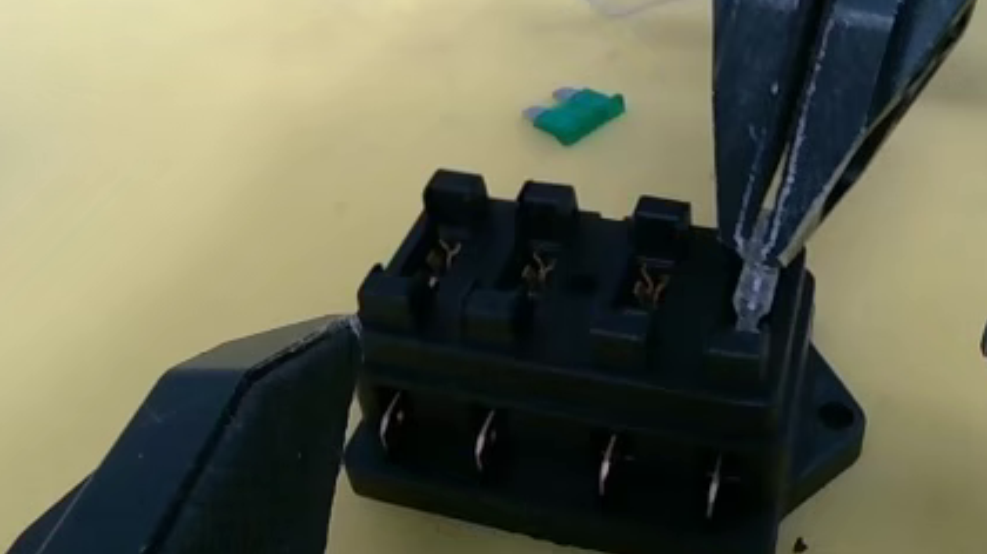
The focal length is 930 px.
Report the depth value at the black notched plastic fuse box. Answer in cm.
about 12.1 cm
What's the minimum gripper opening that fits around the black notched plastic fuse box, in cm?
about 5.1 cm
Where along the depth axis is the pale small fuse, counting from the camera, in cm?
about 11.9 cm
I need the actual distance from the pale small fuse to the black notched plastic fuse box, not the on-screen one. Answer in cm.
about 2.3 cm
